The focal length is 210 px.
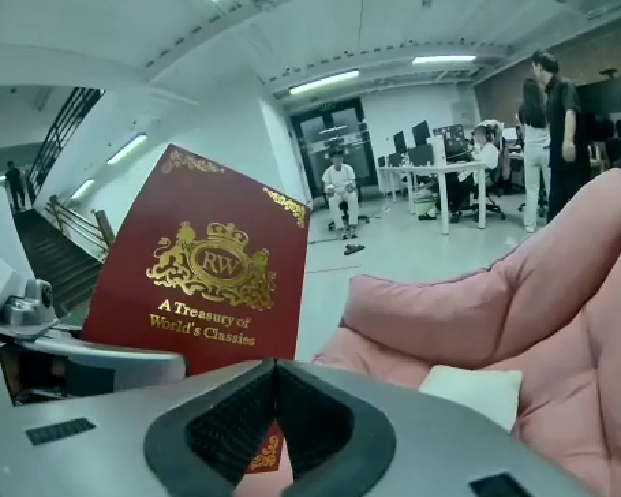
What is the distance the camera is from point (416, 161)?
96.72 inches

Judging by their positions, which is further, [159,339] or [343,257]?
[343,257]

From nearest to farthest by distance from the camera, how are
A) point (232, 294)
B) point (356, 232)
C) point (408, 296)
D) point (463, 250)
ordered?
point (232, 294) → point (408, 296) → point (463, 250) → point (356, 232)

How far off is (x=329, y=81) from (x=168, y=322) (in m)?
4.003

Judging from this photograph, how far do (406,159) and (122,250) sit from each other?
356.2 cm

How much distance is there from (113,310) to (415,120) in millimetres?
5762

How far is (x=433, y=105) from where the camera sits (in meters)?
4.058

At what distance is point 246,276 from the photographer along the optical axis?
16.8cm

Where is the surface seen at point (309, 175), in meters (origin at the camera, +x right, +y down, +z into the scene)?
(-0.009, -1.810, 5.014)

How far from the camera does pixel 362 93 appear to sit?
4.085 metres

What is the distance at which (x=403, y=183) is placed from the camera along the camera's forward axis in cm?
427.4

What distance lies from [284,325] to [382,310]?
0.375 metres

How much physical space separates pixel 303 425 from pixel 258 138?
3.422 metres

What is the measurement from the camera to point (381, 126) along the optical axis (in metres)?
4.472

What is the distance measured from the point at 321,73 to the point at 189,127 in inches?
96.55

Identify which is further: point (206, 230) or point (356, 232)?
point (356, 232)

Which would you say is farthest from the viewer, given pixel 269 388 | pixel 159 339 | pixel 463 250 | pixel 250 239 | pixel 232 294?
pixel 463 250

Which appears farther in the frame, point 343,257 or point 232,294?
point 343,257

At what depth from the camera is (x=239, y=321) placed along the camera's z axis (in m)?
0.153

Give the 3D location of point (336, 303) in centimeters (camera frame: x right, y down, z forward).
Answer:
(19.4, 39.9, 147.3)

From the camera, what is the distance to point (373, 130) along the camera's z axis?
453.1 cm

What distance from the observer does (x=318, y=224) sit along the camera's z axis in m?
3.651

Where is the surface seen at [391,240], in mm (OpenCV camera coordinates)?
(923, -91, 2337)
